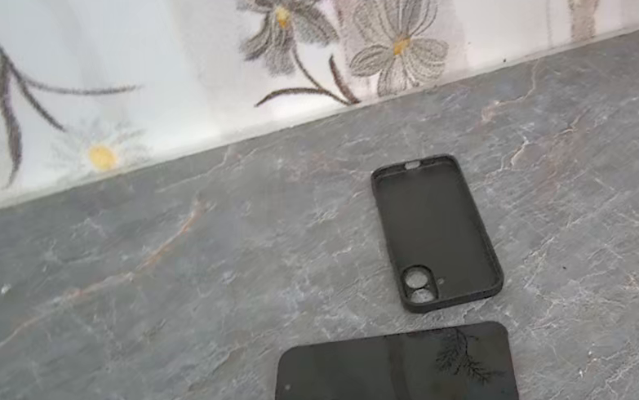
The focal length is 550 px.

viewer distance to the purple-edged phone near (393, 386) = 32.9 cm
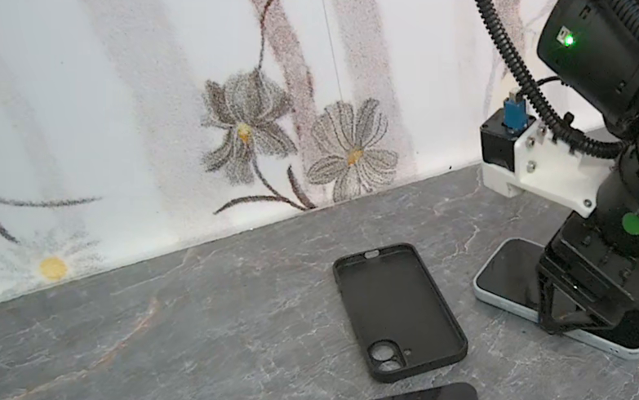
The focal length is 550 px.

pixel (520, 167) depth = 35.2 cm
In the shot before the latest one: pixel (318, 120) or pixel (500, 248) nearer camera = pixel (500, 248)
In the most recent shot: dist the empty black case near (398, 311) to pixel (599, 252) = 17.7 cm
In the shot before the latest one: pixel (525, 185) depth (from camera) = 43.8 cm
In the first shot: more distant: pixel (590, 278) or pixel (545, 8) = pixel (545, 8)
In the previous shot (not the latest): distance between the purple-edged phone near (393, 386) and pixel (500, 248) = 13.5 cm
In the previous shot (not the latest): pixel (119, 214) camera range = 52.4 cm
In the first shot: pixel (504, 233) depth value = 40.5 cm
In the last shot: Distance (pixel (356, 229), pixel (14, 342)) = 27.1 cm
